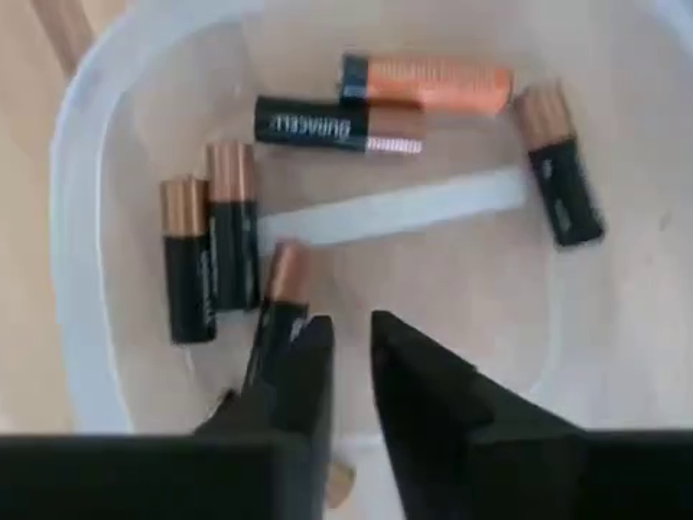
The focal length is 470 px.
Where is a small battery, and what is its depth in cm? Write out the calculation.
Location: (184, 192)
Opposite edges: (182, 178), (193, 342)
Size in pixels = sqrt((193 - 182)^2 + (342 - 178)^2) = 164 px
Physical size ≈ 5.1 cm
Distance from the camera = focal length * physical size / size in pixels = 470 * 5.1 / 164 = 14.6 cm
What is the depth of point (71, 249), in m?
0.156
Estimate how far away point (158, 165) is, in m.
0.154
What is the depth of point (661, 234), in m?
0.154
